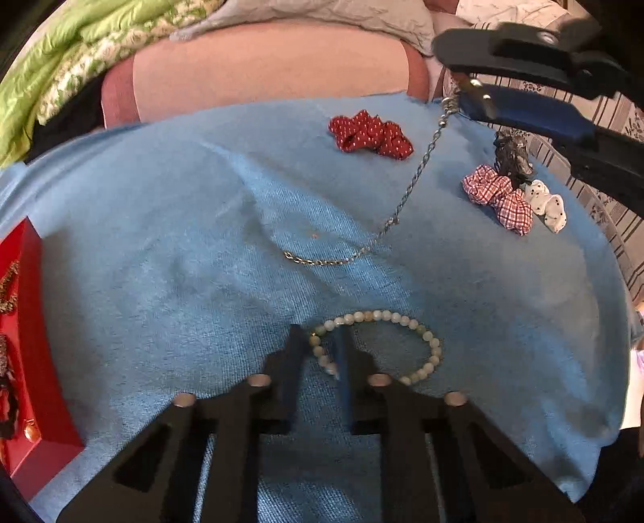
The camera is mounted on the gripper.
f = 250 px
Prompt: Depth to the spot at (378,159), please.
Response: 0.249 m.

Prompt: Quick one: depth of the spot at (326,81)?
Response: 0.419 m.

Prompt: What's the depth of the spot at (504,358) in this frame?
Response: 0.117 m.

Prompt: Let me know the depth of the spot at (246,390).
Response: 0.069 m.

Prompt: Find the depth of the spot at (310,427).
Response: 0.094 m.

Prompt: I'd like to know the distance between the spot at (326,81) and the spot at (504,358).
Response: 0.559 m.

